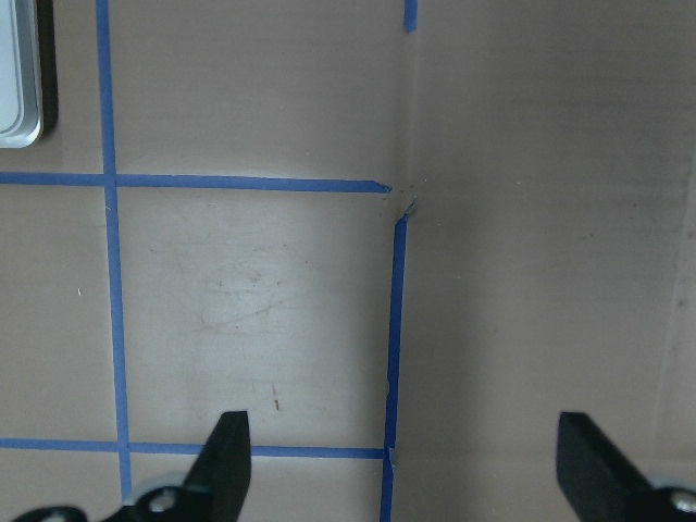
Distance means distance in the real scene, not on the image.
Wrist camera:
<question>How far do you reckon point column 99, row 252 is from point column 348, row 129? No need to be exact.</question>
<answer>Roughly 0.23 meters.</answer>
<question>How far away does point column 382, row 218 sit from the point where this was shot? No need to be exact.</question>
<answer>Roughly 0.41 meters.</answer>
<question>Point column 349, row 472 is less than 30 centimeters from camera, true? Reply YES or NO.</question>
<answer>NO.</answer>
